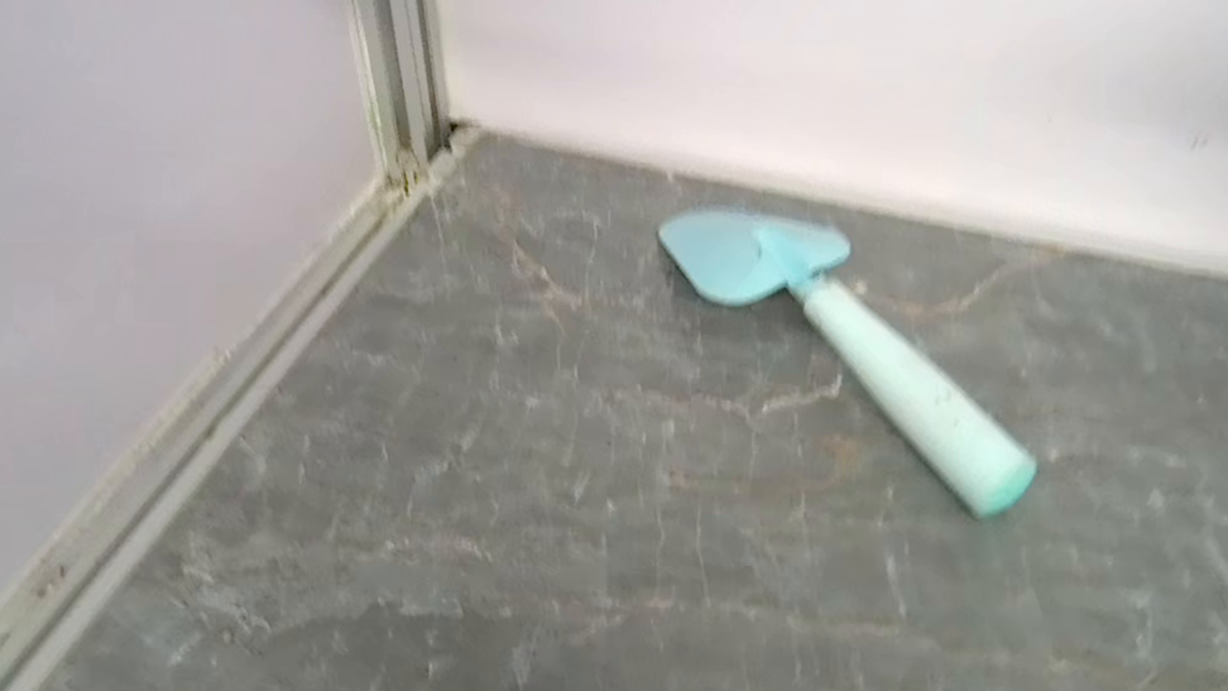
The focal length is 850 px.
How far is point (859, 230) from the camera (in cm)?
41.5
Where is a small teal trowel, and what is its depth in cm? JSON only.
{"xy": [744, 254], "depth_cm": 36.0}
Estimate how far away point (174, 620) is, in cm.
27.4
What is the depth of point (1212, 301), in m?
0.38
